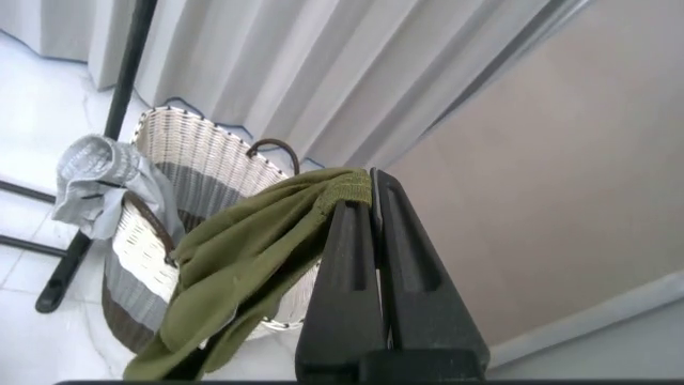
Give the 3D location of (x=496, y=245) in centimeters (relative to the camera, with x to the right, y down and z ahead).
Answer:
(42.8, 14.7, 92.9)

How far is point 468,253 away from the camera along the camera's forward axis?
98.7 cm

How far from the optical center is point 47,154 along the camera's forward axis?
0.971 metres

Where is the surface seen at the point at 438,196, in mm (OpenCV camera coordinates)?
(333, 16, 1151)

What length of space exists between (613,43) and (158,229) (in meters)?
1.107

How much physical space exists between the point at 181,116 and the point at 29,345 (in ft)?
1.900

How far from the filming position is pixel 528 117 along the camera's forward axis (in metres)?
0.979

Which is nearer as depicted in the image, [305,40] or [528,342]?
[528,342]

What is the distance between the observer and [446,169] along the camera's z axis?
1167mm

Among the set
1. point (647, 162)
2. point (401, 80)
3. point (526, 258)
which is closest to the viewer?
point (647, 162)

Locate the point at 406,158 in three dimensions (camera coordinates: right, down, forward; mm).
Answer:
(263, -129, 1344)

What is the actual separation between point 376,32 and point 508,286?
0.892 metres

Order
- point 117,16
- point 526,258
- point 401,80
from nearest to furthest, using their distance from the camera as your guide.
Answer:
point 526,258 → point 117,16 → point 401,80

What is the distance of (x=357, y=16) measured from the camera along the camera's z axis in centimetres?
113.0

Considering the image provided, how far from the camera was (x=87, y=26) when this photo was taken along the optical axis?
1.123 meters

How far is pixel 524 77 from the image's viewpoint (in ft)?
3.388

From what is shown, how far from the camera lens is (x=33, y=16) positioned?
3.492ft

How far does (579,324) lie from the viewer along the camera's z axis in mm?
754

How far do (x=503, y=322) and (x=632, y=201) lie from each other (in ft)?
1.294

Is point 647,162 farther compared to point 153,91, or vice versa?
point 153,91

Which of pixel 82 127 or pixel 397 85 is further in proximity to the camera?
pixel 397 85

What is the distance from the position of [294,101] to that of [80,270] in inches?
34.55

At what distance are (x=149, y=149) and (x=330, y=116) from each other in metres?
0.771
